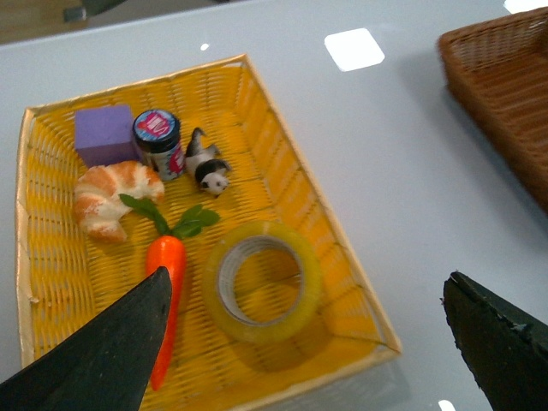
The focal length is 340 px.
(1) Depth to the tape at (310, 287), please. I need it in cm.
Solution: About 29.5 cm from the camera.
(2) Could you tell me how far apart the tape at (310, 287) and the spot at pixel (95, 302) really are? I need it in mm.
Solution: Roughly 224 mm.
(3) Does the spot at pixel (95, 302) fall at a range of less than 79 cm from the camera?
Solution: yes
